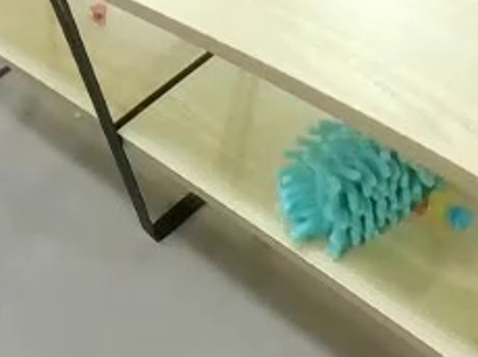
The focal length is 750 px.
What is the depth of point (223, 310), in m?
0.72
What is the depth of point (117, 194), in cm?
84.9
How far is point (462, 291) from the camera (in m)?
0.50
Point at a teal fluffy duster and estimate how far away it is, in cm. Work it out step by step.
Location: (343, 187)
Edge pixels: (288, 164), (393, 223)
Size in the image = √((393 − 288)² + (223 − 164)²) = 120 px
Actual size ≈ 9.0 cm
Distance = focal length × actual size / size in the image = 750 × 9.0 / 120 = 56.2 cm
